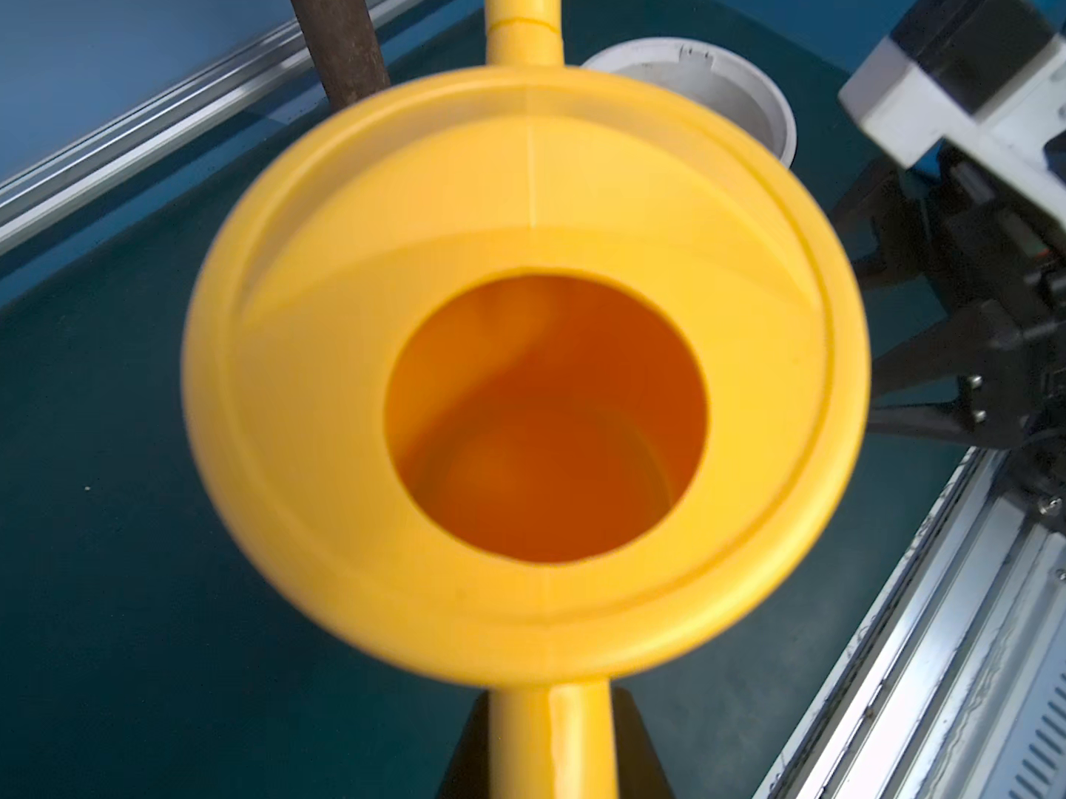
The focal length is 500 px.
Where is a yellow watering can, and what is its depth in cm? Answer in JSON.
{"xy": [531, 277], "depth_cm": 6.6}
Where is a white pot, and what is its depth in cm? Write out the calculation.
Location: (714, 77)
Edges: (623, 42), (795, 127)
Span in pixels = sqrt((795 - 623)^2 + (127 - 42)^2) = 192 px
True span: about 14.3 cm
Depth = focal length * true span / span in pixels = 500 * 14.3 / 192 = 37.2 cm
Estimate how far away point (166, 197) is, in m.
0.488
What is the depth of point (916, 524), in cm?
38.8
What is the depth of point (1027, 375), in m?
0.193
